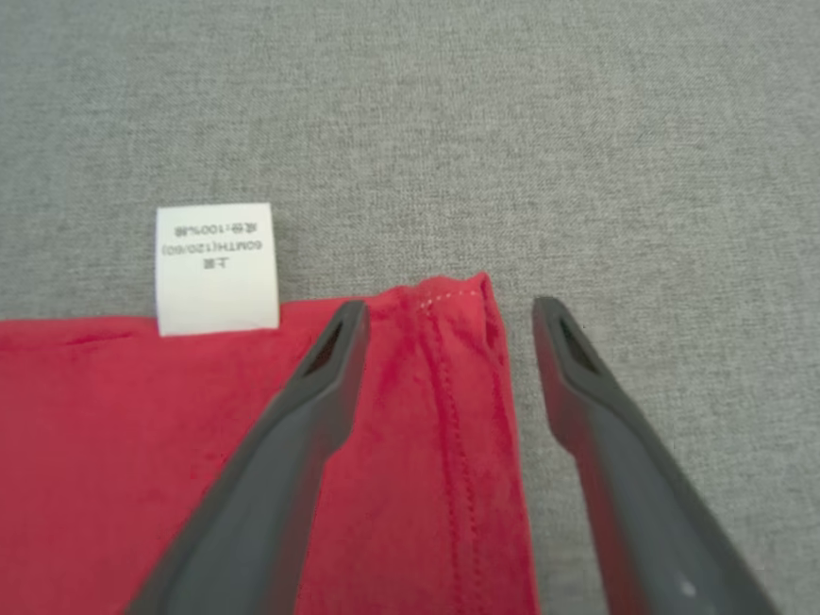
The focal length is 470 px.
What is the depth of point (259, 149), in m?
0.137
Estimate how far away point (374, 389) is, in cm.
11.5
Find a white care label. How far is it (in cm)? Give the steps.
Pixel: (216, 255)
Edges: (211, 204), (219, 331)
Span in the image = √((219 − 211)² + (331 − 204)²) = 127 px
True span ≈ 3.1 cm
Depth = focal length × true span ÷ span in the image = 470 × 3.1 ÷ 127 = 11.5 cm
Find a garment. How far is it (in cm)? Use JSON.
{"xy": [36, 437], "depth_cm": 10.6}
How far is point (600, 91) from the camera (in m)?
0.153
